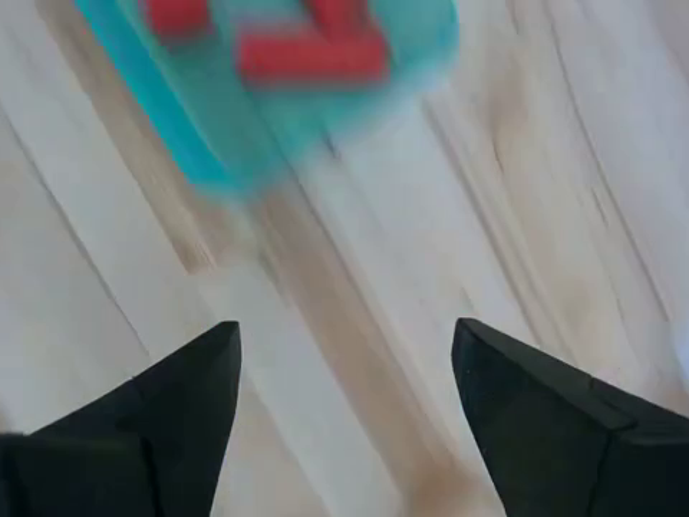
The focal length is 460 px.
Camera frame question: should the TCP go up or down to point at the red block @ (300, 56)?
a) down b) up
b) up
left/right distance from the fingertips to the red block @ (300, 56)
1.4 cm left
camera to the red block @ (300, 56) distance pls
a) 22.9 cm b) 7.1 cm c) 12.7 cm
a) 22.9 cm
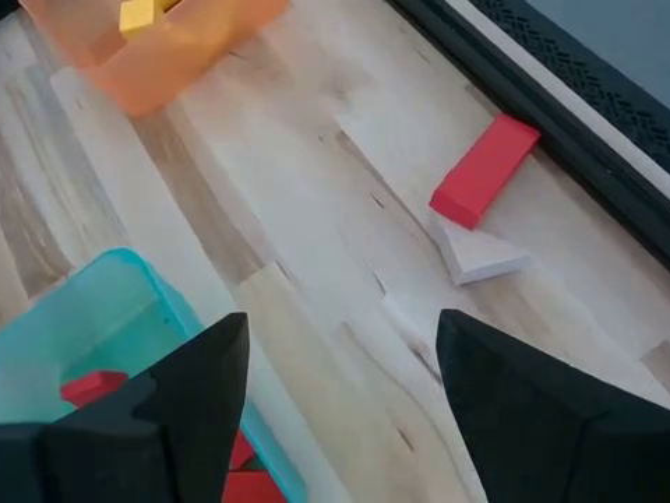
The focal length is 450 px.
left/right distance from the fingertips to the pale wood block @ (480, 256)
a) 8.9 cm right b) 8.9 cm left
a) 8.9 cm right
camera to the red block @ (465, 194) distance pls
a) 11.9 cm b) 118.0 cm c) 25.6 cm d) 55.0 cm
c) 25.6 cm
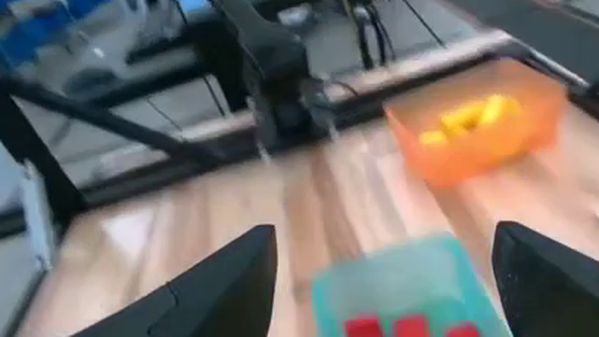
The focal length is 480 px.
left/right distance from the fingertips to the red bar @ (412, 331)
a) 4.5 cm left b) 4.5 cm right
b) 4.5 cm right
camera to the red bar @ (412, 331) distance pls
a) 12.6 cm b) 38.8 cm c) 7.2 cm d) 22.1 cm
b) 38.8 cm
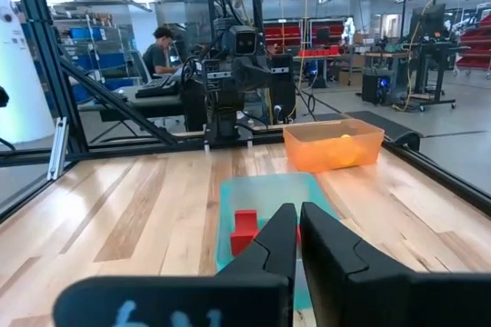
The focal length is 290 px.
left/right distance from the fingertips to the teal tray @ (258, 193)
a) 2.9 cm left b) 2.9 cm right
a) 2.9 cm left
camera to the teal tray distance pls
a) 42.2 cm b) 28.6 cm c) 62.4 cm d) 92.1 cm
a) 42.2 cm
